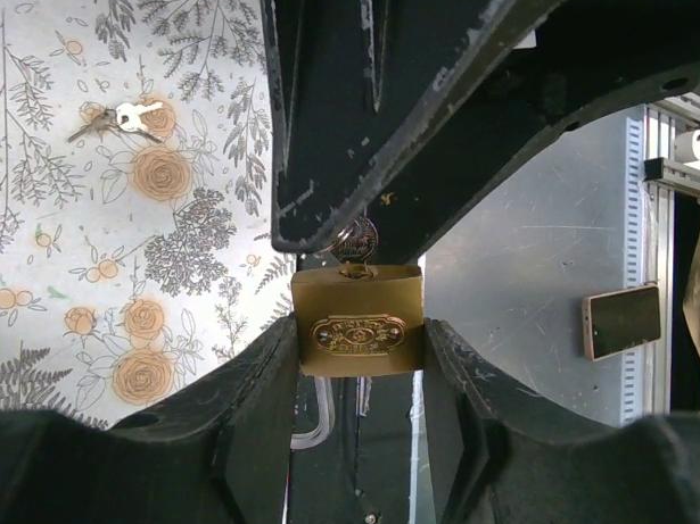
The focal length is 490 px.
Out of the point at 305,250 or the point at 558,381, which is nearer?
the point at 305,250

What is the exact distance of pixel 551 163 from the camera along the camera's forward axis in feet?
1.870

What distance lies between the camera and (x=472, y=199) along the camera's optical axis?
0.153m

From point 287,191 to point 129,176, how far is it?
0.285 m

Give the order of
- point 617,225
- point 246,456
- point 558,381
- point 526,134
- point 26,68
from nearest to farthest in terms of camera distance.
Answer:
point 246,456 < point 526,134 < point 26,68 < point 558,381 < point 617,225

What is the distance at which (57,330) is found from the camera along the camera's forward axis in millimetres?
331

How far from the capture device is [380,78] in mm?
102

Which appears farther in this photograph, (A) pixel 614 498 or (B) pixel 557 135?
(B) pixel 557 135

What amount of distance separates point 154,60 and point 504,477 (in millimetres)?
388

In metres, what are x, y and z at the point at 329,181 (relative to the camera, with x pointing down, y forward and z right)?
(-0.017, 0.106, -0.004)

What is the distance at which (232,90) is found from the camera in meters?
0.391

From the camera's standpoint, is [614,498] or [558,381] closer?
[614,498]

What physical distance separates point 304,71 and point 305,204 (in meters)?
0.030

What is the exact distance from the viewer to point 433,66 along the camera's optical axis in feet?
0.312

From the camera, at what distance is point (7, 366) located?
1.041 feet

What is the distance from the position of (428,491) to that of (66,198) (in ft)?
1.312

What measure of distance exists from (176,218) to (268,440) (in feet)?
1.018

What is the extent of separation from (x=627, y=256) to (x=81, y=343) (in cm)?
63.9

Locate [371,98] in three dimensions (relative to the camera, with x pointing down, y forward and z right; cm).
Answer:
(-3.4, 10.2, 0.5)

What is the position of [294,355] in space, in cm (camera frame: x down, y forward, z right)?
(2.1, 11.1, -1.2)

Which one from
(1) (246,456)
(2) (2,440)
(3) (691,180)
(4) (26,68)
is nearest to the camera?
(2) (2,440)

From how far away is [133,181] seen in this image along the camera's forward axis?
356mm

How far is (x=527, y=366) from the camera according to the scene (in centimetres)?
54.2
